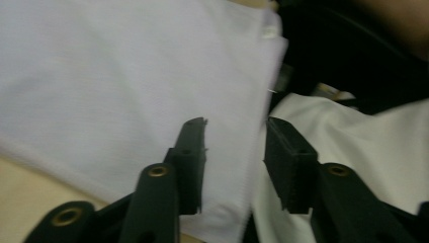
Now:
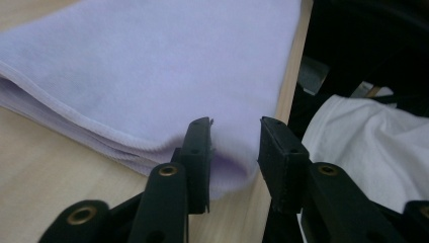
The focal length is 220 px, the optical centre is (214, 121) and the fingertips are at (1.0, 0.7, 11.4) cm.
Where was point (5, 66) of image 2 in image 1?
out of view
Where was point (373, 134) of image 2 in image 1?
[325, 128]
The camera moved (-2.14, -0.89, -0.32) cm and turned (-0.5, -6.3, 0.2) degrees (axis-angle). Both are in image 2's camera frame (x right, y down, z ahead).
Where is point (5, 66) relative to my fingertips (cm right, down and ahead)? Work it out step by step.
In image 1: out of view, so can't triangulate
Estimated depth ≈ 11.8 cm
Right of the camera = (x - centre x) * depth / focal length = (5 - 214) * 11.8 / 220 = -11.2 cm
Down from the camera = (y - centre y) * depth / focal length = (66 - 121) * 11.8 / 220 = -3.0 cm
Offset = (right, down, depth) - fingertips = (-11.2, -3.0, 11.8) - (1.0, 0.7, 11.4) = (-12.2, -3.7, 0.4) cm
If I closed now, would that point be between the fingertips? no
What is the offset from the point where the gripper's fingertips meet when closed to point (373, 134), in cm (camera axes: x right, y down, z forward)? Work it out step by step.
In image 1: (325, 128)
Lens distortion: small
Corrected for the turn = (325, 128) rotated by (0.5, 6.3, -0.2) degrees = (357, 126)
Parallax in x = 357 - 373 = -16 px
Pixels from centre = 357 - 214 = 143 px
Depth = (focal length * move right - pixels from centre * move ahead) / parallax = (220 * (-2.14) - 143 * (-0.32)) / (-16) = (-470.8 - (-45.76)) / (-16) = -425.04 / (-16) = 26.6 cm
Right of the camera ≈ 19.4 cm
Down from the camera ≈ 1.5 cm
Offset = (right, down, depth) - fingertips = (19.4, 1.5, 26.6) - (1.0, 0.7, 11.4) = (18.4, 0.8, 15.2) cm
If I closed now, would that point be between the fingertips? no
